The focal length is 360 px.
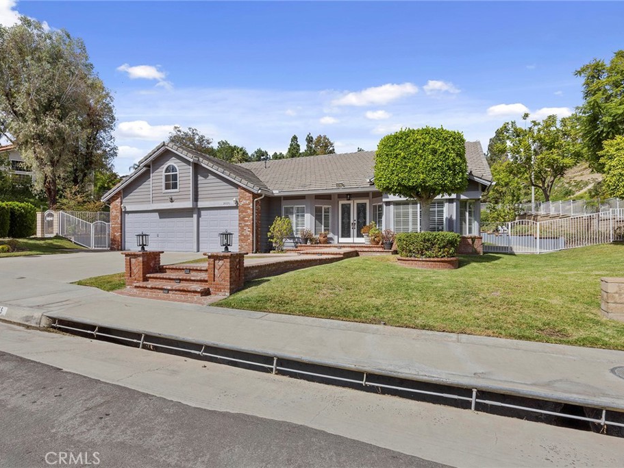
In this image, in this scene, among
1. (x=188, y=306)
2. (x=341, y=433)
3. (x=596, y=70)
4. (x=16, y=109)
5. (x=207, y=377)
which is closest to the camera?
(x=341, y=433)

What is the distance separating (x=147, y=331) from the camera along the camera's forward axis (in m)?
5.96

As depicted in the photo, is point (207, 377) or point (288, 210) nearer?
point (207, 377)

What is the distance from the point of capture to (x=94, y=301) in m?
8.40

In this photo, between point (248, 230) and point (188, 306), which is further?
point (248, 230)

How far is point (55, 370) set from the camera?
4677 mm

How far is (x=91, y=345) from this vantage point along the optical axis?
5841 millimetres

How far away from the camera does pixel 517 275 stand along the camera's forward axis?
935cm

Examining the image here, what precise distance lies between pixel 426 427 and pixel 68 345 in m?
5.57

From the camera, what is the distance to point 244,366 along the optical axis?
16.5 ft

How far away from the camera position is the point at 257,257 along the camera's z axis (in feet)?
46.7

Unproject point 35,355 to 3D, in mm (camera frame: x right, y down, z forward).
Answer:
(-4018, 1771, 5229)

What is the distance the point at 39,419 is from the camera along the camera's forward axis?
3463 mm

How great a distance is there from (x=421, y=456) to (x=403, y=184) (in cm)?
1129

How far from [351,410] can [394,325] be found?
303cm

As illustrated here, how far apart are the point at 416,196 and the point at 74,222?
2212 centimetres

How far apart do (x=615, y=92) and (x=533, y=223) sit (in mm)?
10067

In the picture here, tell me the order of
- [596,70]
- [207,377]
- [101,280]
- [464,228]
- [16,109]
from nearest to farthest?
[207,377], [101,280], [464,228], [596,70], [16,109]

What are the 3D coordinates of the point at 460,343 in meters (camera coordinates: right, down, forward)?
(2.31, 1.70, 5.49)

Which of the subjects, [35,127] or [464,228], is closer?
[464,228]

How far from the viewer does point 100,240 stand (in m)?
23.9

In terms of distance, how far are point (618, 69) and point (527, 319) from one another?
22715 mm

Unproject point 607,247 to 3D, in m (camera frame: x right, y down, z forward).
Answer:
(13.07, 0.57, 15.58)
